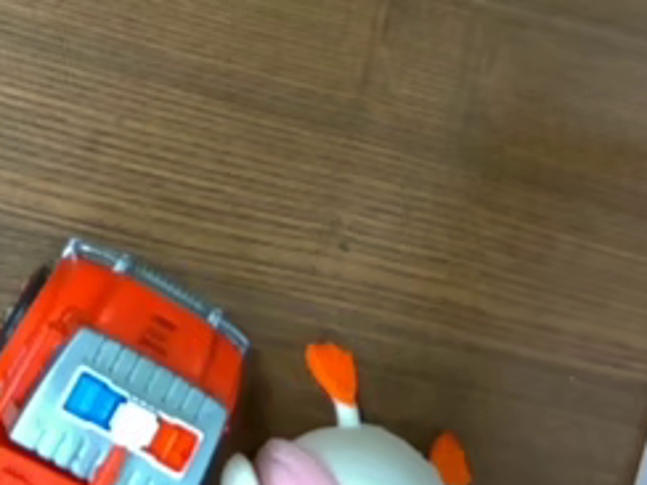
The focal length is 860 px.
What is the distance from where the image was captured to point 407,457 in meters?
0.232

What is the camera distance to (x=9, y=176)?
0.232 meters

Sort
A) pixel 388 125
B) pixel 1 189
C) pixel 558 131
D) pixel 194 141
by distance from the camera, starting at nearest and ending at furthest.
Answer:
pixel 1 189, pixel 194 141, pixel 388 125, pixel 558 131

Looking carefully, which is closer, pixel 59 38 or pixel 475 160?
pixel 59 38

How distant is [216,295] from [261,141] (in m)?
0.048

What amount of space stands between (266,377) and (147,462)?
8.5 cm

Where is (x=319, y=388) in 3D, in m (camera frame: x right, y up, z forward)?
(-0.002, -0.043, 0.262)

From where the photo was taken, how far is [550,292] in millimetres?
290

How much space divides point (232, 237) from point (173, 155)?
0.097 ft

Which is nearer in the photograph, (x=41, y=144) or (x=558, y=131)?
(x=41, y=144)

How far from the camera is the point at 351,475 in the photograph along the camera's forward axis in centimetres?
22.3

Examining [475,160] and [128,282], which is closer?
[128,282]

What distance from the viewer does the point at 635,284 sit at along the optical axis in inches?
11.85

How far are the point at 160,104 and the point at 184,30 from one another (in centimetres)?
2.4

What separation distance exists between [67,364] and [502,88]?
0.573 feet

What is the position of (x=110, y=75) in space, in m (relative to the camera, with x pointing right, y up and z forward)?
(-0.062, 0.049, 0.243)

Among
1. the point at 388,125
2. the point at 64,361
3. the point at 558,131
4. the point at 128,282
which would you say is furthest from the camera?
the point at 558,131

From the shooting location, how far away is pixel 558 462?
28.9cm

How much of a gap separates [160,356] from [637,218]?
17.9 cm

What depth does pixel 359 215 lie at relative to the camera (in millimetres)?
269

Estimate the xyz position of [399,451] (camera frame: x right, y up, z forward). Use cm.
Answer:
(1.8, -5.4, 23.2)

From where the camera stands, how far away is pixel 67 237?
0.237 metres

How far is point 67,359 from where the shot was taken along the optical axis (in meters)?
0.171
